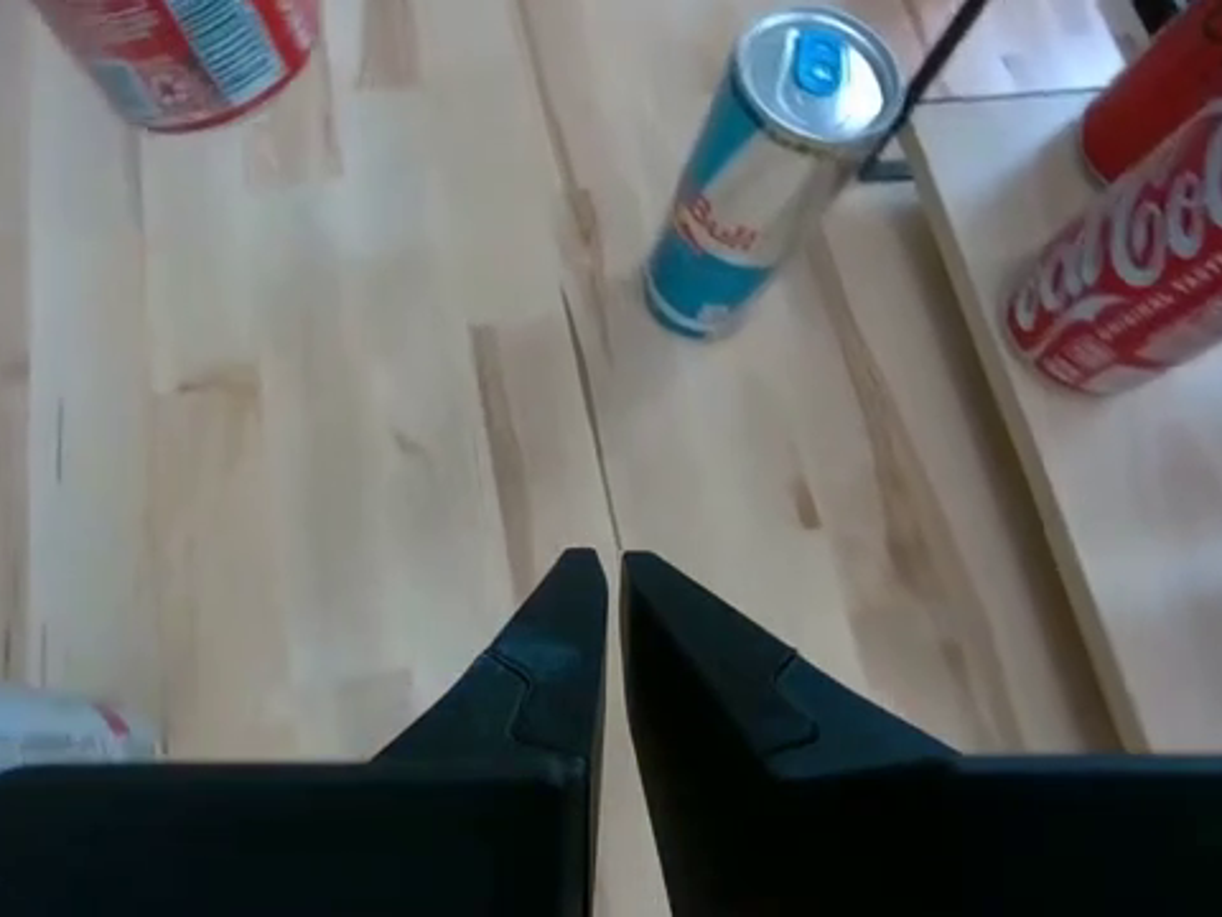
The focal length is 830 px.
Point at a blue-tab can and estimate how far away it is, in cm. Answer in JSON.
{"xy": [805, 100], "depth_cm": 24.6}
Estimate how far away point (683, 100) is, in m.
0.41
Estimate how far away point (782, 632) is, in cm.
32.9
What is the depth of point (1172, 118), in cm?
32.1
